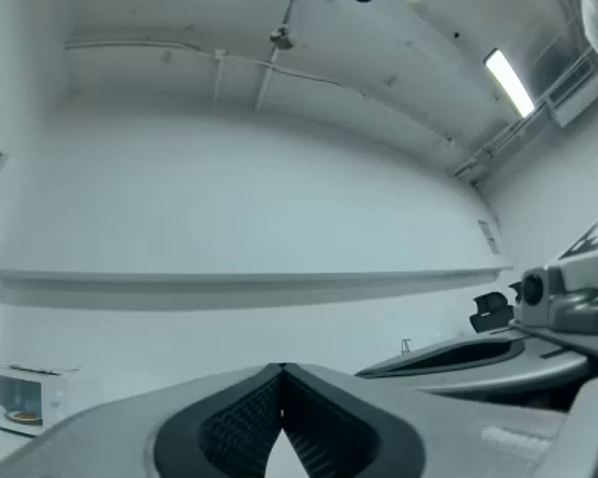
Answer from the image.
Q1. If I'm looking through this camera, how far away is the point at (232, 98), in feet? A rough figure will do.
A1. 6

Q2. depth of the point at (257, 222)
(Unit: feet) A rough figure will do.
A2. 4

Q3. Depth to the point at (129, 223), please. (Unit: feet) A rough figure will do.
A3. 3

Q4. the depth at the point at (468, 174), in feet? A rough figure will do.
A4. 11

Q5. From where the camera is, is the point at (177, 350) the more distant one compared to the point at (220, 164)? Return a boolean.
A5. False

Q6. If I drew a straight line from the point at (232, 98) to the point at (177, 350), how long would it be, in feet? A rough figure will do.
A6. 7

Q7. What is the distance between the point at (297, 183) and the point at (220, 164), measured point to point, in feet? A rough figure will do.
A7. 2

